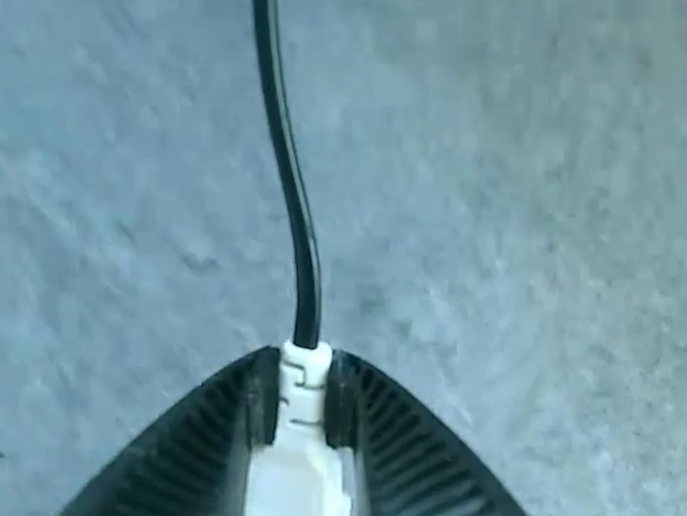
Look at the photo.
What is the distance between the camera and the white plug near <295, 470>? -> 12.4 cm.
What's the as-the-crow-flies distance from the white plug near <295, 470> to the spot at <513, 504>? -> 5.3 cm.
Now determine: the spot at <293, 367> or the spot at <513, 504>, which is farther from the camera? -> The spot at <293, 367>.
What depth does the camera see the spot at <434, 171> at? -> 22.9 cm.
